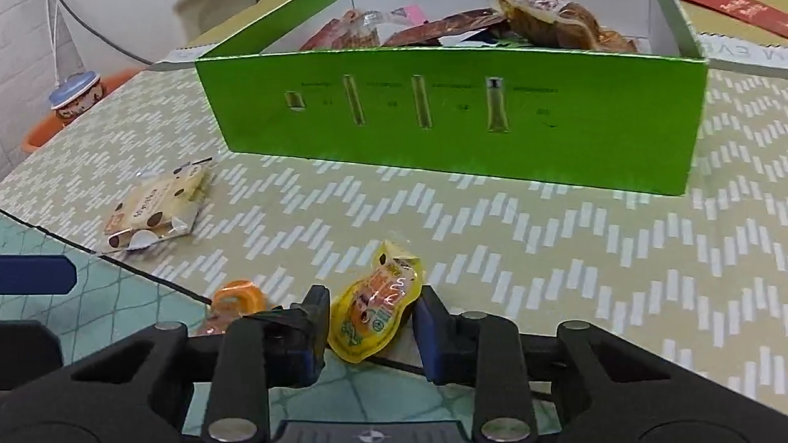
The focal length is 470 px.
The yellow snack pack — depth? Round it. 14 centimeters.
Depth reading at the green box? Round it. 21 centimeters.
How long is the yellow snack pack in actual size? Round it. 4 centimeters.
